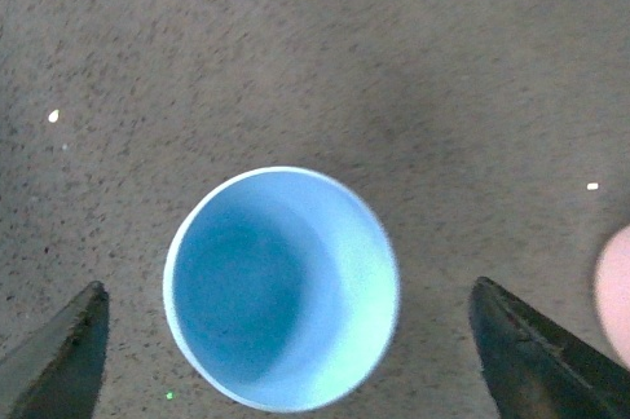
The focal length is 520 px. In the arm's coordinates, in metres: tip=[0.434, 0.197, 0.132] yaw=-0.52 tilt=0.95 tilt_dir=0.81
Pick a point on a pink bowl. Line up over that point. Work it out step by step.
Pink bowl: at (628, 263)
Where the gripper would land: (184, 332)
Error right in the image: about 0.247 m
Error up in the image: about 0.048 m
Image right, in the arm's axes = (cos(yaw), sin(yaw)) = (cos(-0.52), sin(-0.52)) = (0.868, -0.497)
Image up, in the arm's axes = (-sin(yaw), cos(yaw)) = (0.497, 0.868)
Move = error right * image right + error up * image up = 0.247 * (0.868, -0.497) + 0.048 * (0.497, 0.868) = (0.238, -0.081) m
New position = tip + move = (0.434, 0.197) + (0.238, -0.081) = (0.672, 0.116) m
Length of the move = sqrt(0.238^2 + (-0.081)^2) = 0.251 m
Lined up before moving (within 0.02 m)? 0.251 >= 0.02, so no
